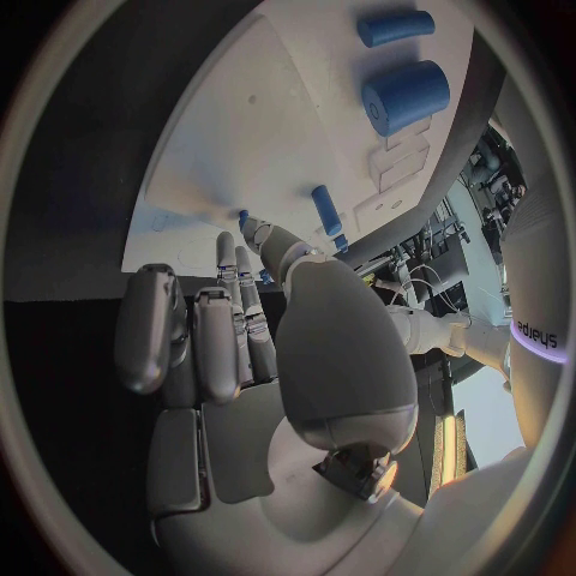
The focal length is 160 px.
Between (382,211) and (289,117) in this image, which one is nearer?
(289,117)

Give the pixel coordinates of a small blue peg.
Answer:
(244,220)

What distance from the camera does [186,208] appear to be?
10.7 cm

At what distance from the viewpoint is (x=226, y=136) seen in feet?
0.257

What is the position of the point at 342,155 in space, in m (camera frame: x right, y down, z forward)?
(0.055, -0.099, 0.125)

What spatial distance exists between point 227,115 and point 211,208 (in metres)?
0.066

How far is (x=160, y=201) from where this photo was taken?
0.291 ft

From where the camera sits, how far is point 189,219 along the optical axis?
13.1 cm

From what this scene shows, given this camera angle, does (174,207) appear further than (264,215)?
No

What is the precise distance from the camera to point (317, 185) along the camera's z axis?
6.01 inches

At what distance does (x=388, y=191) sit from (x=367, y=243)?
24.9 cm

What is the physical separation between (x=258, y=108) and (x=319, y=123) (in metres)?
0.046

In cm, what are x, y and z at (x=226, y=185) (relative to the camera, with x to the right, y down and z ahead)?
(-4.4, -6.4, 11.2)

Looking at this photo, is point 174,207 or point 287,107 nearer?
point 287,107

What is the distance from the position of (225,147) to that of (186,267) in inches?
5.97

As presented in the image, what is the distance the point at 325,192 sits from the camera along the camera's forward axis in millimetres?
136

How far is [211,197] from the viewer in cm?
11.4

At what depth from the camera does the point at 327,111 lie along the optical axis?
0.278ft
